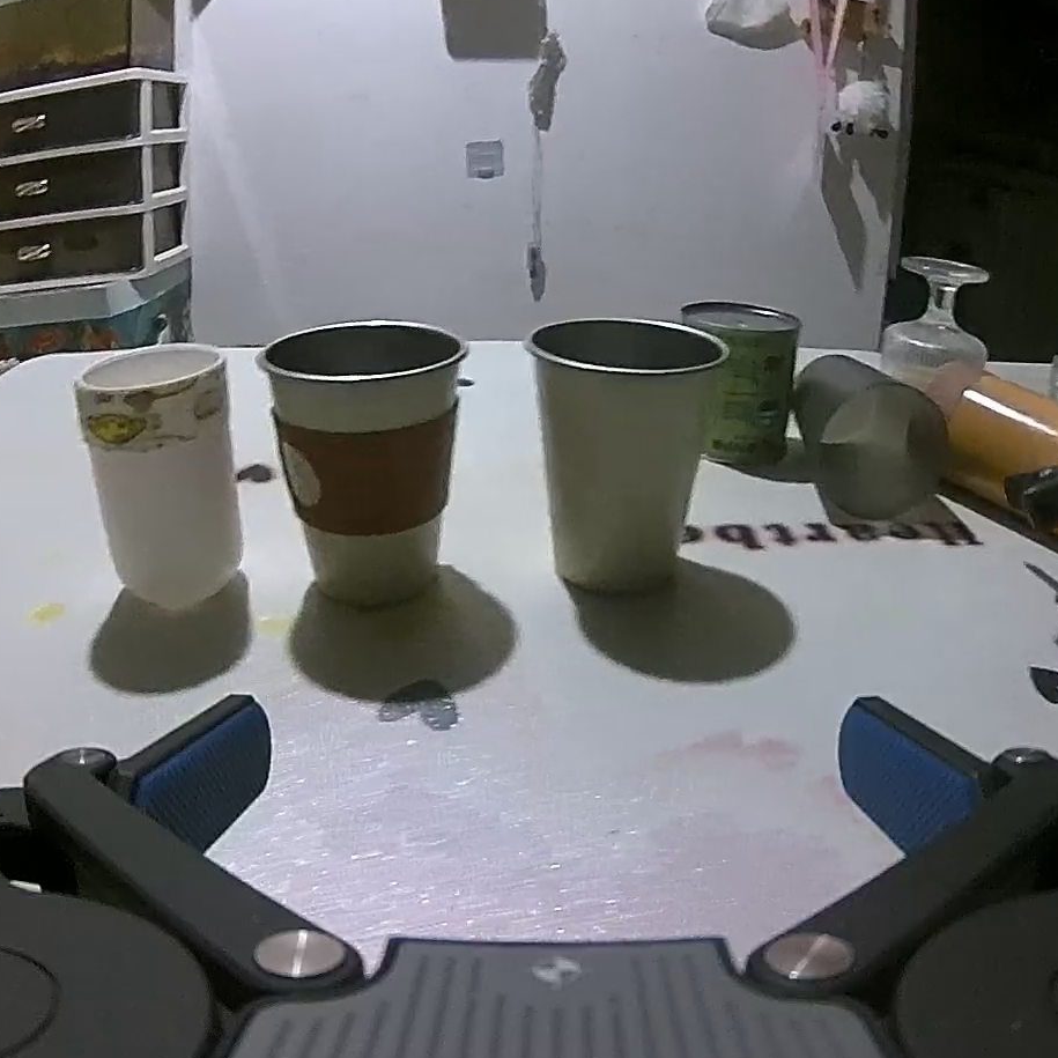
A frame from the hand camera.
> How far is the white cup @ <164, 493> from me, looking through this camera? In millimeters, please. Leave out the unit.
318
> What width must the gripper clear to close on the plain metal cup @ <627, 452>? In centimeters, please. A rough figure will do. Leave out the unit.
7
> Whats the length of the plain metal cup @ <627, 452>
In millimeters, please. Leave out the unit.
127
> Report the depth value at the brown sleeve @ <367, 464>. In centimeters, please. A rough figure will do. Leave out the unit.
32
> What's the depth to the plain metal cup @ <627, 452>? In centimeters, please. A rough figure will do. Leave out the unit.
34
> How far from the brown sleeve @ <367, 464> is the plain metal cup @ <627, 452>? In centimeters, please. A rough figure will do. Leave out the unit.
10
